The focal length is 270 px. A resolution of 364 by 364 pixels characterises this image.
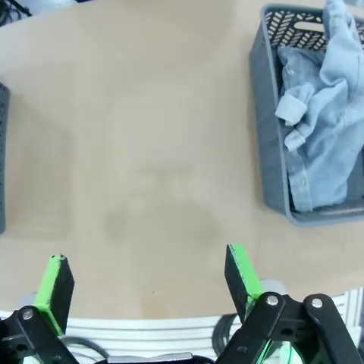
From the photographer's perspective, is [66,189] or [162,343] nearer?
[66,189]

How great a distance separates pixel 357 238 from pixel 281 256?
0.156m

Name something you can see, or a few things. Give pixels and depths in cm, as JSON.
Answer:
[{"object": "denim", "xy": [329, 99], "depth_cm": 27.7}]

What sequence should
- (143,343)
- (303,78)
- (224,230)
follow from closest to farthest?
(303,78) < (224,230) < (143,343)

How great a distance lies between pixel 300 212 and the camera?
0.370 m

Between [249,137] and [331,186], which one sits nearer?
[331,186]

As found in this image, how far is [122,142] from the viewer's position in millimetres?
437

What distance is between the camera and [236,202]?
43.3cm

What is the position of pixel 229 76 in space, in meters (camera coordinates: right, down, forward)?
(0.078, -0.177, 0.435)

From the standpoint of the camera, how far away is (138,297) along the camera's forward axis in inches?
17.10

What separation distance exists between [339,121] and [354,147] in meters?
0.071

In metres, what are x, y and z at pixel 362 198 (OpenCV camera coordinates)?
(0.328, 0.030, 0.427)

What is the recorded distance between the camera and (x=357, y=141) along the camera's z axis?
1.080 feet

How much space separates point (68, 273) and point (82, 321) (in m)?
0.555

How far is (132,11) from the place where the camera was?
43.8 centimetres

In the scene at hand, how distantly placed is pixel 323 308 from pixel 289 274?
387mm

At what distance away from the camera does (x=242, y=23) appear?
0.435 metres

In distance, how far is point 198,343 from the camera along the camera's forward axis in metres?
0.571
